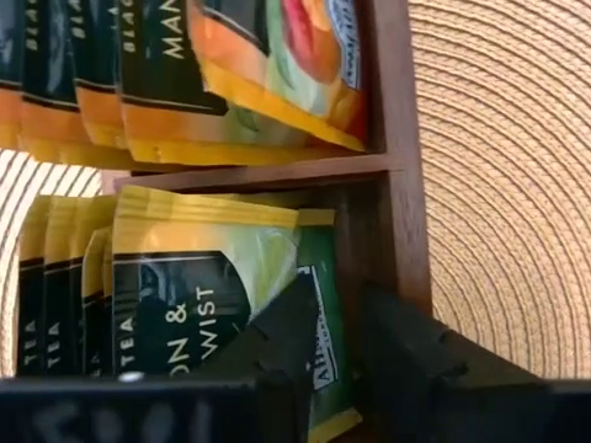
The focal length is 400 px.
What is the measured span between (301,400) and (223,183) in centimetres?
4.9

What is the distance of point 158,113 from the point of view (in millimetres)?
75

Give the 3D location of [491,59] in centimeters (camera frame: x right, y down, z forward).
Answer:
(6.7, -5.6, 13.5)

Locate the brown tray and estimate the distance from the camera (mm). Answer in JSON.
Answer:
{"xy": [399, 147], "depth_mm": 98}

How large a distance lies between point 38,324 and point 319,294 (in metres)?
0.06

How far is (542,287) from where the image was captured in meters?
0.14

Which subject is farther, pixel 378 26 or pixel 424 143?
pixel 424 143

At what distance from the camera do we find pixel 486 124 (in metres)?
0.14

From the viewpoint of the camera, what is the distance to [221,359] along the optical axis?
0.06 meters

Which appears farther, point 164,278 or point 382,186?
point 382,186

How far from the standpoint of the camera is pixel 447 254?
138 millimetres

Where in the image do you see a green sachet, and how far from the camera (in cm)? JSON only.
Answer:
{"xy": [321, 288], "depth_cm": 10.4}

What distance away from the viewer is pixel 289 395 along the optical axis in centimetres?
6.0

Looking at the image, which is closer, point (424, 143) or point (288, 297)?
point (288, 297)

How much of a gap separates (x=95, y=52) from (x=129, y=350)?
2.18 inches

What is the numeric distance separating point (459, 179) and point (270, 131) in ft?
0.26

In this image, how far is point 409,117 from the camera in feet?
0.33

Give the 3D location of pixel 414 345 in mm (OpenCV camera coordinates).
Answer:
(21, 22, 69)

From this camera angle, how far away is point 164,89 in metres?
0.07
